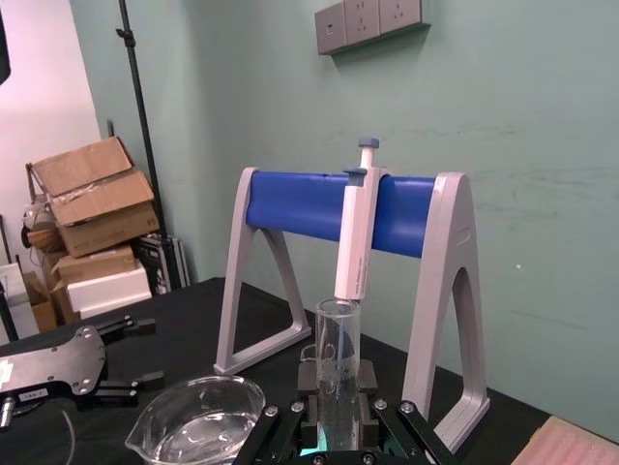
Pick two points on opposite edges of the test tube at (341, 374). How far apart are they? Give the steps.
Real size: about 1.6 cm
Endpoints: (317, 374), (357, 374)
Size in the image = 357 - 317 = 40 px
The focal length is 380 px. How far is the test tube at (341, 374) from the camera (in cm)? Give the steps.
Distance = focal length * real size / size in the image = 380 * 1.6 / 40 = 15.2 cm
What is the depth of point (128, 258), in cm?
170.8
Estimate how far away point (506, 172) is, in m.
0.649
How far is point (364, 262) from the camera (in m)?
0.342
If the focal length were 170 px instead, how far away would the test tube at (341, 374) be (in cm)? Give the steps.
Distance = focal length * real size / size in the image = 170 * 1.6 / 40 = 6.8 cm
